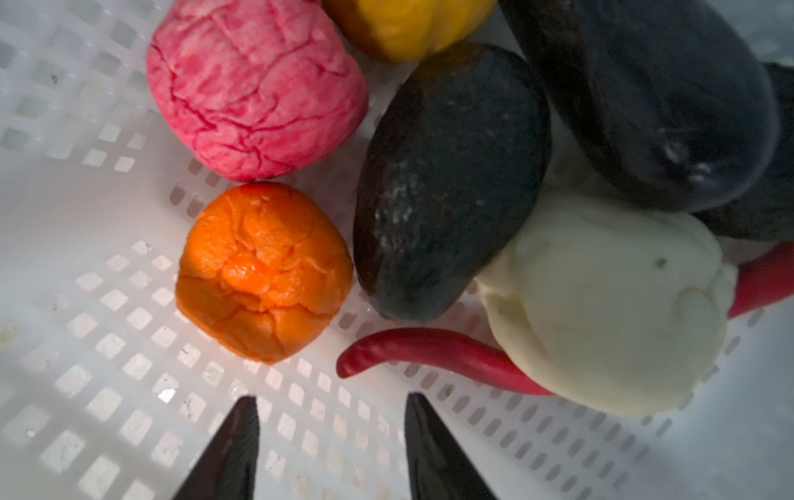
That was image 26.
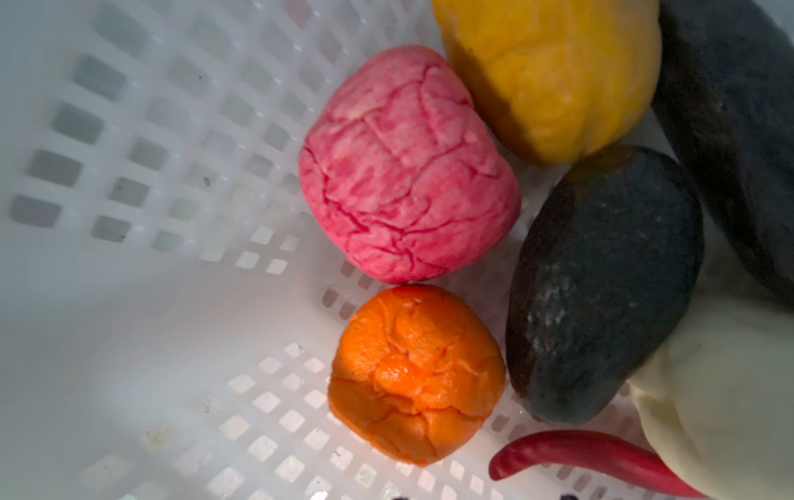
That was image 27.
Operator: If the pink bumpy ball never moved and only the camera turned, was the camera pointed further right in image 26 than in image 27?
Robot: yes
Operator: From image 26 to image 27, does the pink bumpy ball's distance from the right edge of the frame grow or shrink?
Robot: shrink
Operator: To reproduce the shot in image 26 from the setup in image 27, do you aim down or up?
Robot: down
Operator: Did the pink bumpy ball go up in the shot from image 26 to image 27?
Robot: no
